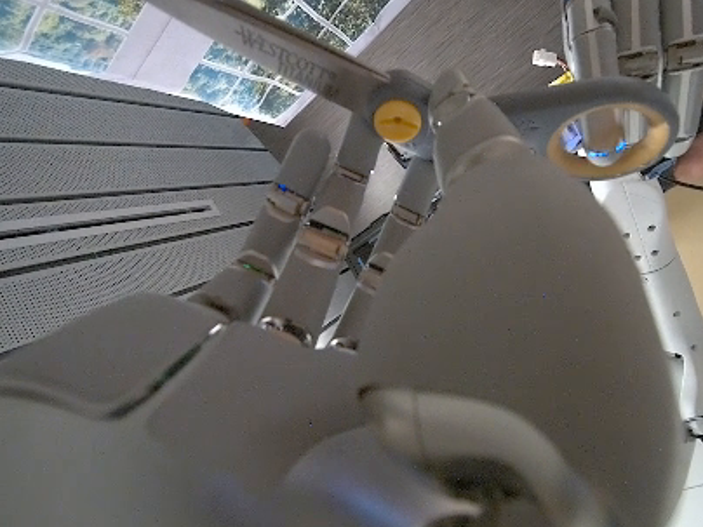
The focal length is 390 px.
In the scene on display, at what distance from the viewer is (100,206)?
147.6cm

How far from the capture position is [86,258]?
1359 mm

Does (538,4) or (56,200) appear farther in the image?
(538,4)

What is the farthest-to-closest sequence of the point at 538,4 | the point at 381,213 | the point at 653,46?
the point at 381,213 > the point at 538,4 > the point at 653,46

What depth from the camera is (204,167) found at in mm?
1933

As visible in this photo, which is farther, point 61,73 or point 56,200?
point 61,73

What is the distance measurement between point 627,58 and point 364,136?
123 mm

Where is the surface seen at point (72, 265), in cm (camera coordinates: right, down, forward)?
(-83.9, 0.3, 131.6)

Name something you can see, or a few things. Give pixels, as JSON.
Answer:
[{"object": "yellow pivot", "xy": [397, 119]}]

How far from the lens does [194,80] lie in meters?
0.837

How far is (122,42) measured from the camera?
67.7 centimetres

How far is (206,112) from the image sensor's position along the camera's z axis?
7.020 ft

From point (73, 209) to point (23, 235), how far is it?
0.172 meters

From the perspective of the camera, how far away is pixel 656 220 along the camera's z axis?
1.205ft

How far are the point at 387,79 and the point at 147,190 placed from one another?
1.737 meters

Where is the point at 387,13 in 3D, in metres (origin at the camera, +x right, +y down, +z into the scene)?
(0.101, -0.620, 1.021)

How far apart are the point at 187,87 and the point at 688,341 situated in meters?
0.933

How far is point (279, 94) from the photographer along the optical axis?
106.1 centimetres
